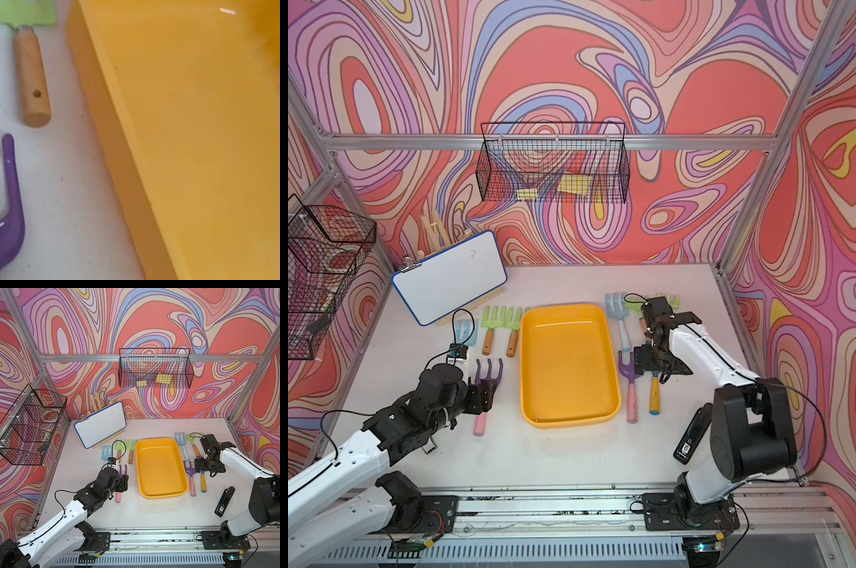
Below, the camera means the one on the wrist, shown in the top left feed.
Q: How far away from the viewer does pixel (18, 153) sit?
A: 225 millimetres.
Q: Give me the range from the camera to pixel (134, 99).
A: 297 millimetres.
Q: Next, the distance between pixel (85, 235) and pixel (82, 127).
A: 85 millimetres.
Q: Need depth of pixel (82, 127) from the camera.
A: 262 millimetres.
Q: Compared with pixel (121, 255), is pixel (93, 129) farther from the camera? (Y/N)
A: Y.
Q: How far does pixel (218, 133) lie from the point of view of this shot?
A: 323 millimetres.
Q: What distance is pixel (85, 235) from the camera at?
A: 224 millimetres.
